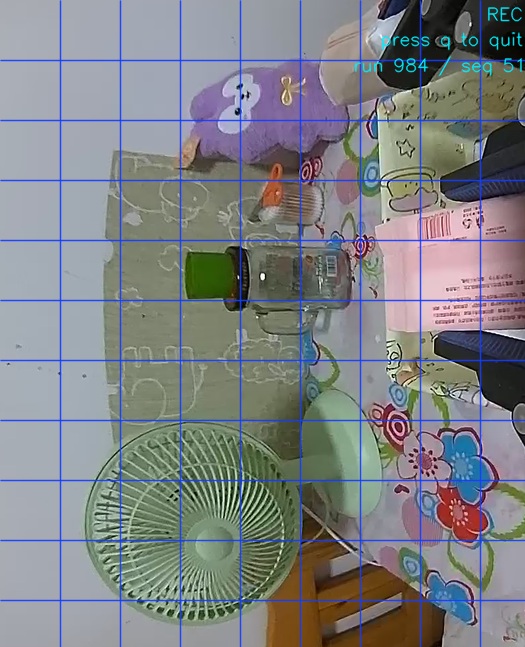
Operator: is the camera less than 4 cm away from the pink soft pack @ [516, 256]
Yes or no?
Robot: no
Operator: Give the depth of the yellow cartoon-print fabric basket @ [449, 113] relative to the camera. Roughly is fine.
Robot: roughly 23 cm
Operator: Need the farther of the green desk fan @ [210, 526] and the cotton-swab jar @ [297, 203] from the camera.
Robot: the cotton-swab jar
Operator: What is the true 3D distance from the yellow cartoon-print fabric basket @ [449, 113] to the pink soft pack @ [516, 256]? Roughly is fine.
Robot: roughly 19 cm
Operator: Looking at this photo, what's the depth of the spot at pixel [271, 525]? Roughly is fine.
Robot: roughly 35 cm
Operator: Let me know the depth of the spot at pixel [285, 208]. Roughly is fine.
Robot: roughly 50 cm
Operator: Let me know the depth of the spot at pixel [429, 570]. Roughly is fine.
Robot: roughly 36 cm
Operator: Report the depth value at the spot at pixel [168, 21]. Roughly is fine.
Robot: roughly 51 cm
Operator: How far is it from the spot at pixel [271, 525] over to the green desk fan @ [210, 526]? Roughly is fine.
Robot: roughly 6 cm
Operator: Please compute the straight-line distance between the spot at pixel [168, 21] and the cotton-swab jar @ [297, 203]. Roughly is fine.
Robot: roughly 38 cm
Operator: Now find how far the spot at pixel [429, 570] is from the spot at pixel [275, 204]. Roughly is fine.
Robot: roughly 46 cm
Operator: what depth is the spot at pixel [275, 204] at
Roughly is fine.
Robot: roughly 48 cm
